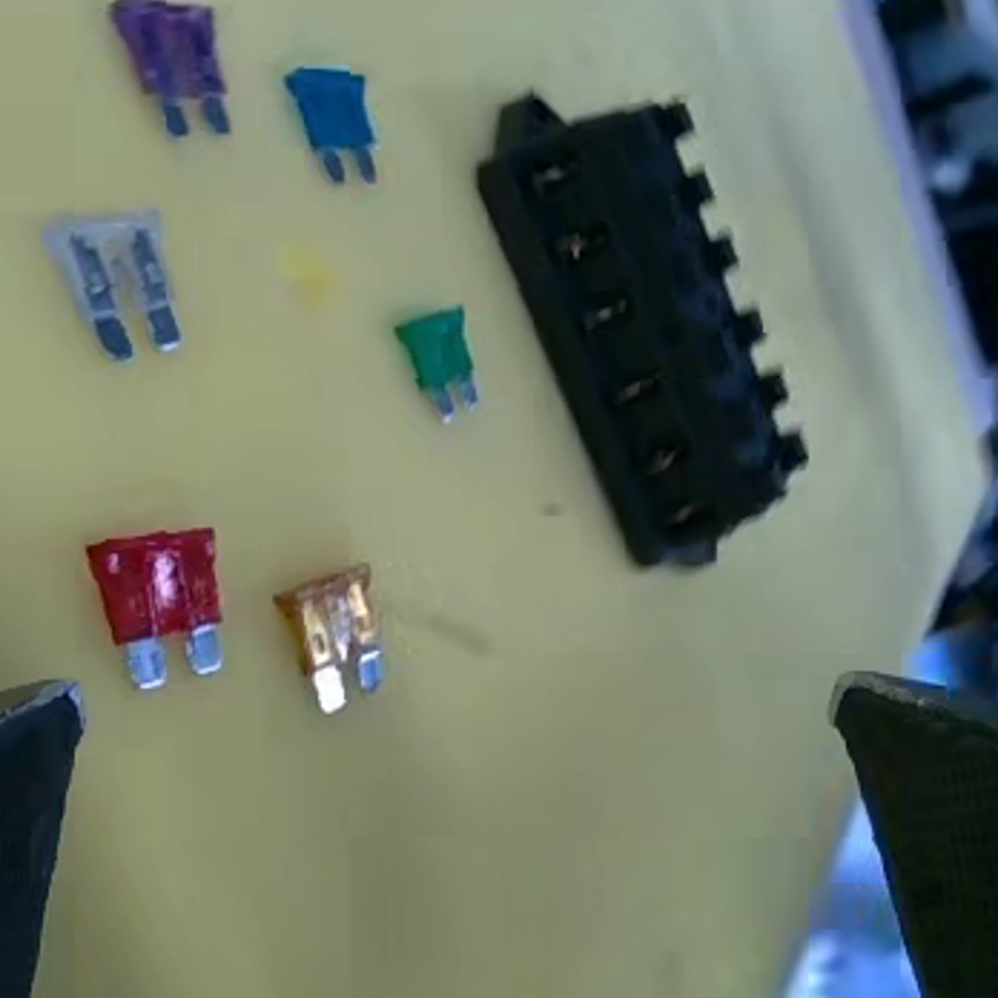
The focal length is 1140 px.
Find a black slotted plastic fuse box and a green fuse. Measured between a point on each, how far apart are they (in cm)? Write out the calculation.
Black slotted plastic fuse box: pixel (595, 205), depth ~ 22.8 cm
Green fuse: pixel (437, 336), depth ~ 20.3 cm
Difference across the image ~ 4.7 cm
Depth difference = 22.8 - 20.3 = 2.5 cm
Total distance = sqrt(difference across the image**2 + depth difference**2) = sqrt(4.7**2 + 2.5**2) = 5.3 cm
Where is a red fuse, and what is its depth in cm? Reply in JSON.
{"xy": [156, 577], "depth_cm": 14.0}
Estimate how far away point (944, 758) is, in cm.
8.5
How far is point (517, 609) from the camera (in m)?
0.207
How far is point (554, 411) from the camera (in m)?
0.236
